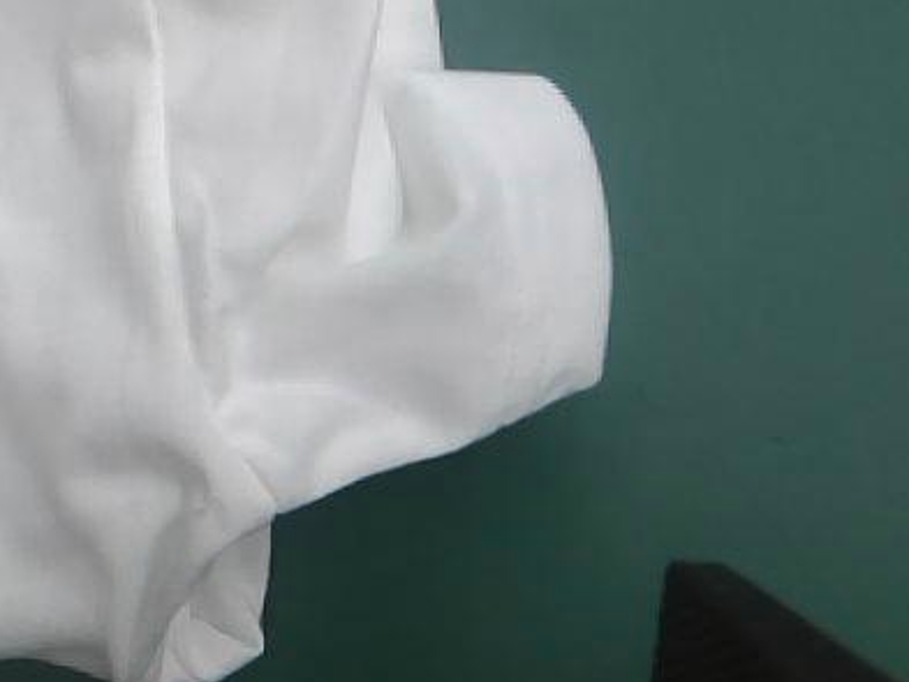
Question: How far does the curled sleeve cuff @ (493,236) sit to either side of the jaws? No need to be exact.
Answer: 0.03m to the right

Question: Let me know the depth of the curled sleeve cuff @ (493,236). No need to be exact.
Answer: 0.18m

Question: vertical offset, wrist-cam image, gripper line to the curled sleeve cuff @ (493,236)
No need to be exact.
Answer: 0.03m up

